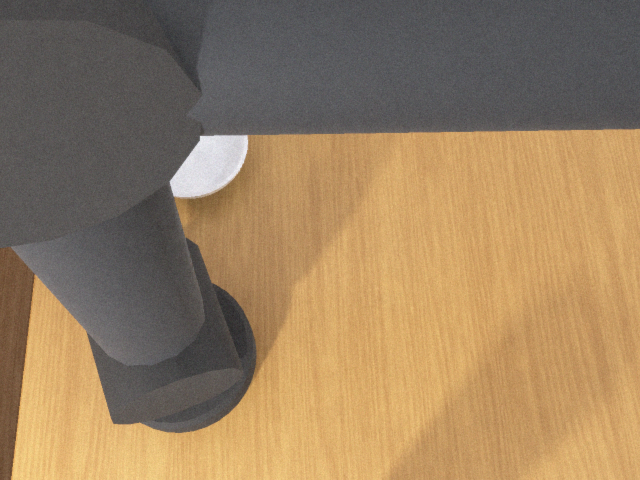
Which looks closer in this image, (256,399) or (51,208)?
(51,208)

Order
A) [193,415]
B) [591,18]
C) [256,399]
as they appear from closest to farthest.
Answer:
[591,18] → [193,415] → [256,399]

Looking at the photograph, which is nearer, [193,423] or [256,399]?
[193,423]

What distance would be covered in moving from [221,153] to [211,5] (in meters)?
0.460

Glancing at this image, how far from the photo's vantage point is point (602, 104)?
184 millimetres

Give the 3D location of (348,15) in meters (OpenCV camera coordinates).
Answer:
(0.007, -0.053, 0.158)

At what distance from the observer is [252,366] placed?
519 mm

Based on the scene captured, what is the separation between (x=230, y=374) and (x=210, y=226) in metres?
0.180

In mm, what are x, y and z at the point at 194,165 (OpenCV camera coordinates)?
(-113, -67, 603)

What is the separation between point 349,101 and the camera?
173 mm

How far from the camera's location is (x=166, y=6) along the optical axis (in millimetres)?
151

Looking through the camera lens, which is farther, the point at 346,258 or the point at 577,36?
the point at 346,258

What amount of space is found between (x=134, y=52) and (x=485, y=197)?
486 mm

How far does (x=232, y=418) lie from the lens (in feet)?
1.720

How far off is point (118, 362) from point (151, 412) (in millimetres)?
55

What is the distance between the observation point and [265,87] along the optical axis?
16.6 centimetres

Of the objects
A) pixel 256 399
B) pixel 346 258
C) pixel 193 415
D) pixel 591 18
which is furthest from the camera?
pixel 346 258

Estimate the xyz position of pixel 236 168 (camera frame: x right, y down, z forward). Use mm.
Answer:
(-71, -61, 568)

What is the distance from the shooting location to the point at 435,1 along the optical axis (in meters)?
0.159

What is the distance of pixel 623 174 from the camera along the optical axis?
1.968 feet

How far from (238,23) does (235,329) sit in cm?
38.2

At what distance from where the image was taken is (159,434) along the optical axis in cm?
52.0

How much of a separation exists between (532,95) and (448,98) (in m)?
0.023
